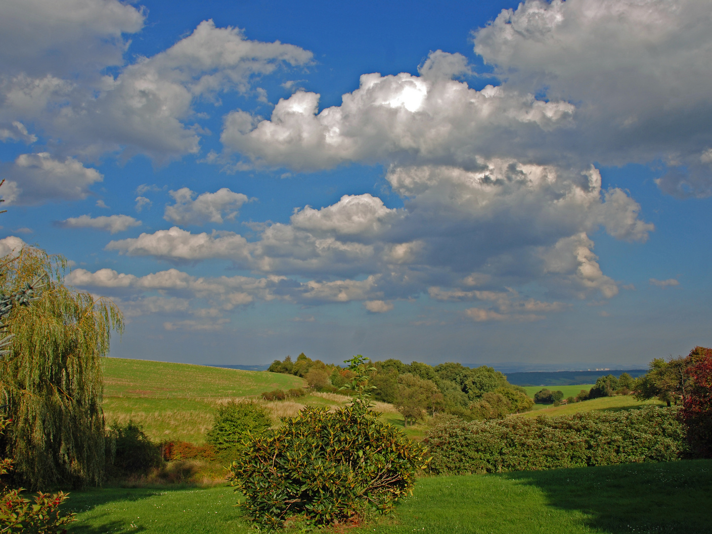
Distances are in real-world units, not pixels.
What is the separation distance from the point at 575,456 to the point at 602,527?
11998 millimetres

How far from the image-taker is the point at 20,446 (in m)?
17.3

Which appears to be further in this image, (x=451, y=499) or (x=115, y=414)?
(x=115, y=414)

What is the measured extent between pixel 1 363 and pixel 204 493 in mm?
9489

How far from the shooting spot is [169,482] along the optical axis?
2902cm

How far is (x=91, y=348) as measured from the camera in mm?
20009

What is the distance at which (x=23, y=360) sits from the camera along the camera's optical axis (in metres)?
18.0

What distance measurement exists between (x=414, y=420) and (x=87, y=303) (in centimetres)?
4962

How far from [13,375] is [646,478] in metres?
22.4

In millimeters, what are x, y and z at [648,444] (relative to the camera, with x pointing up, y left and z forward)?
(-7460, -12298, 18794)

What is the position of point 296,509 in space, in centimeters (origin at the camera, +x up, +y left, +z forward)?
(-490, 120, 911)

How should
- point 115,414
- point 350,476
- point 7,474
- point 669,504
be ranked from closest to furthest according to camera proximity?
point 350,476
point 669,504
point 7,474
point 115,414

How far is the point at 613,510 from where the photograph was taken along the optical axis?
32.9 ft

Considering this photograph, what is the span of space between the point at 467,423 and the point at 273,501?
16625 millimetres

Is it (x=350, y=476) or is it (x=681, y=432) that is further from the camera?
(x=681, y=432)

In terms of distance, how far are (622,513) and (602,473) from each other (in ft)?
16.2

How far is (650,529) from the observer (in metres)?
8.45

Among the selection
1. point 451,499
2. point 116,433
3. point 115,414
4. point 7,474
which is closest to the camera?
point 451,499

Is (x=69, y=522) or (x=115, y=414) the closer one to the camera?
(x=69, y=522)

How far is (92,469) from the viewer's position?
63.8ft

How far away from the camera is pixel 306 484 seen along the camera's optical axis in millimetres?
8534

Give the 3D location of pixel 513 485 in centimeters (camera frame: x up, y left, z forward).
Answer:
(-657, -475, 1348)

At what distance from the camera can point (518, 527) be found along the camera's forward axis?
29.9 feet
